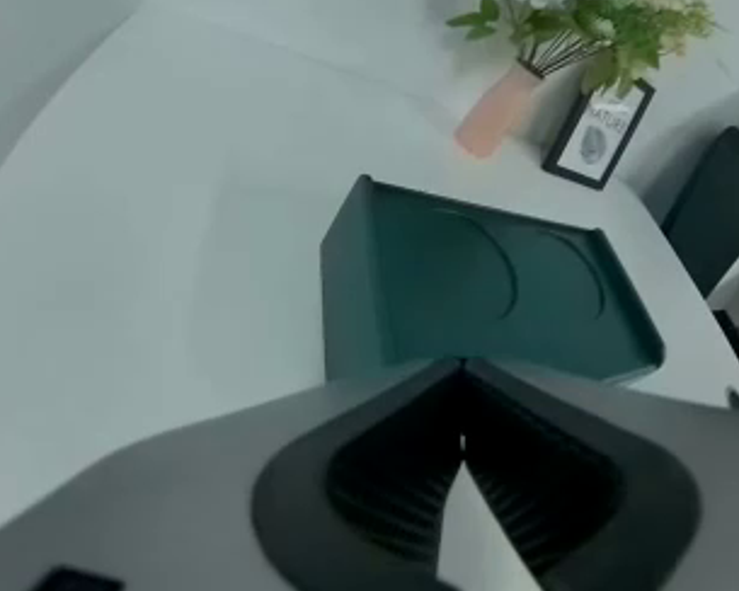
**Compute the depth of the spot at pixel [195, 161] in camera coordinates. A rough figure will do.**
About 26 cm

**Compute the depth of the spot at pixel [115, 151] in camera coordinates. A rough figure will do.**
About 24 cm

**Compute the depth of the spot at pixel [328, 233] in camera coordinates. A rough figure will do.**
About 26 cm

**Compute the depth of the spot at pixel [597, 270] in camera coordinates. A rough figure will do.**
About 28 cm

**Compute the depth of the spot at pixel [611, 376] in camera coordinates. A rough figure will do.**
About 23 cm

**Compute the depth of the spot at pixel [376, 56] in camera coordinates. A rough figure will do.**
About 38 cm

